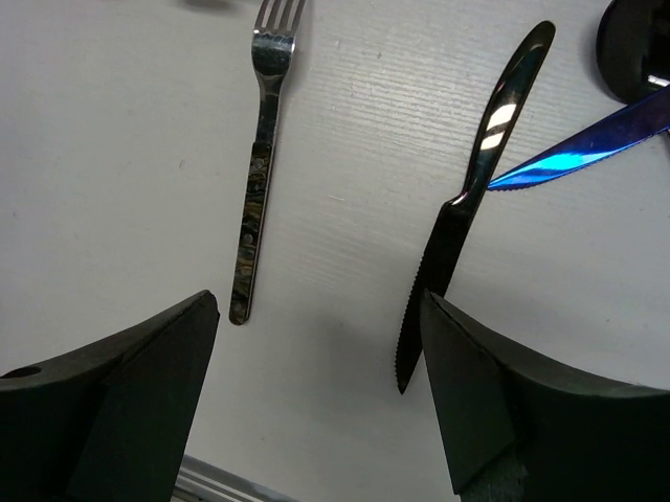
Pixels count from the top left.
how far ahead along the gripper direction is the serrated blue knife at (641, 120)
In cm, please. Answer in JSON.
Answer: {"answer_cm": 10.0}
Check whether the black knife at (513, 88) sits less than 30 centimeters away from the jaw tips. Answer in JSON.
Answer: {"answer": true}
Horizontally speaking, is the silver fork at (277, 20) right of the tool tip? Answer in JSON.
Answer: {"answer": false}
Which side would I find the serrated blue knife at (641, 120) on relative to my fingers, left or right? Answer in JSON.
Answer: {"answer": "right"}
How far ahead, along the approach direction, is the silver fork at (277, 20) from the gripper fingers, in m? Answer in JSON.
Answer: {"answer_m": 0.159}
